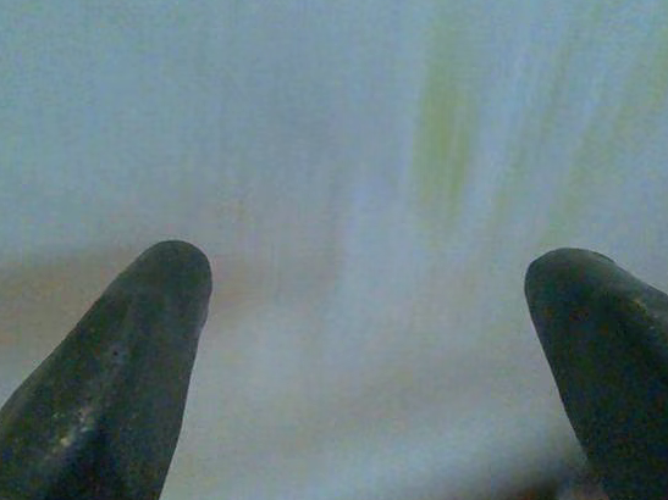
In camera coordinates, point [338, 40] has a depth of 103 mm.
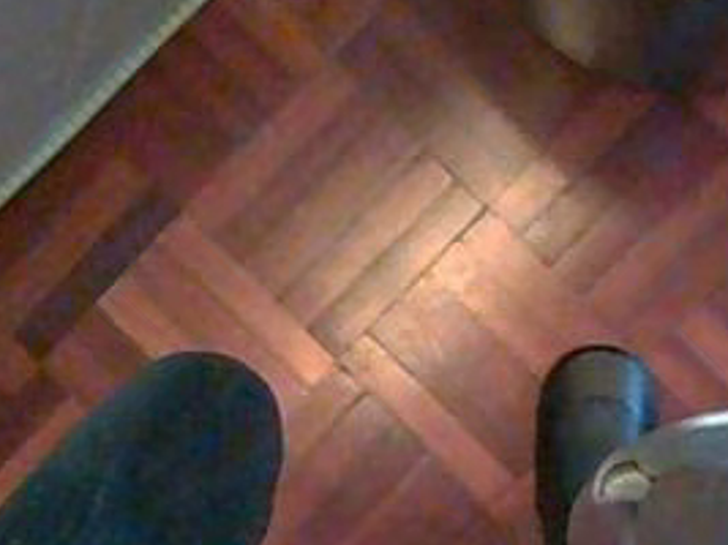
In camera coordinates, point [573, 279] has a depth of 609 mm.
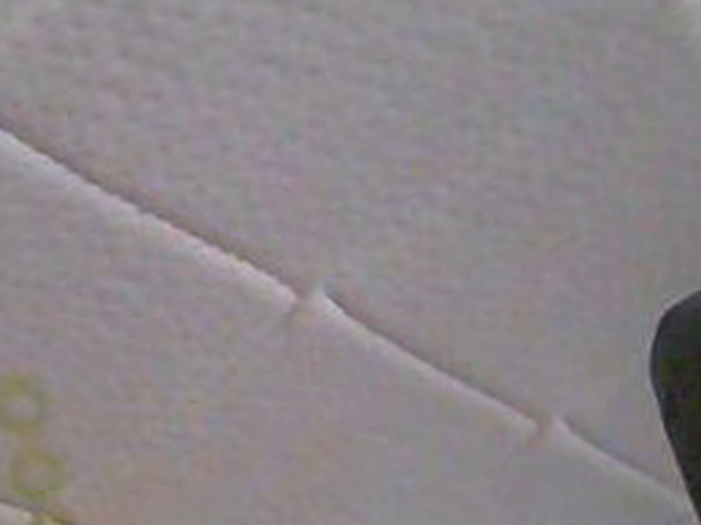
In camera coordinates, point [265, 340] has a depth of 285 mm.
